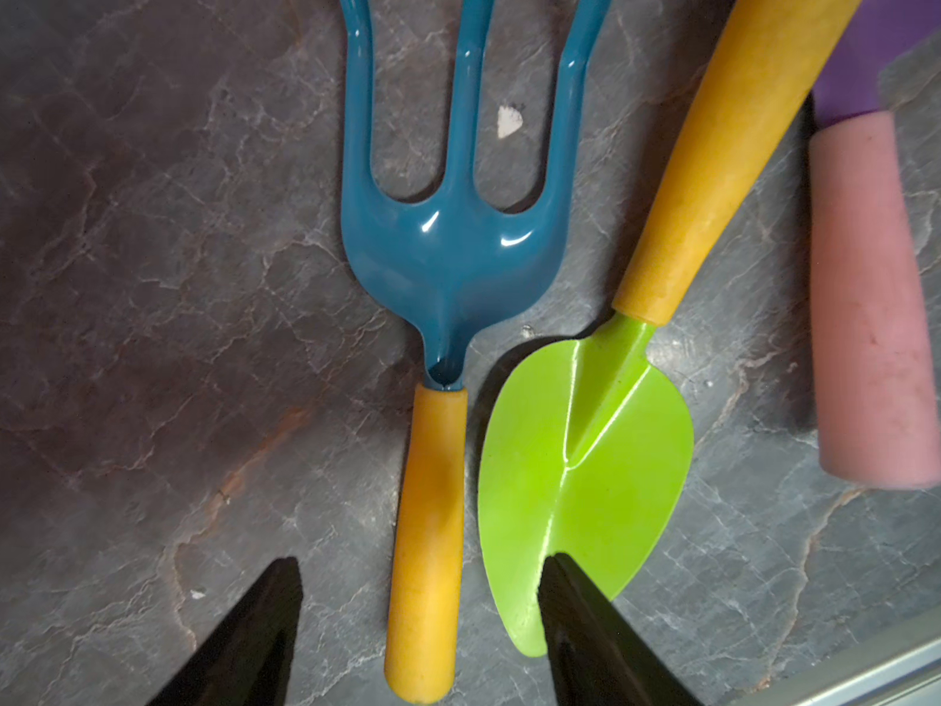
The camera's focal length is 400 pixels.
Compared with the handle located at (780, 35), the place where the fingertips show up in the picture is lower.
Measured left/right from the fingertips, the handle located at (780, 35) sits 8.6 centimetres to the right.
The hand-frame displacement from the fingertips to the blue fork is 1.1 centimetres to the right, 5.4 centimetres up and 6.3 centimetres forward.
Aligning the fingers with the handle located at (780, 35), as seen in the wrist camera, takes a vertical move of 10.8 centimetres up.
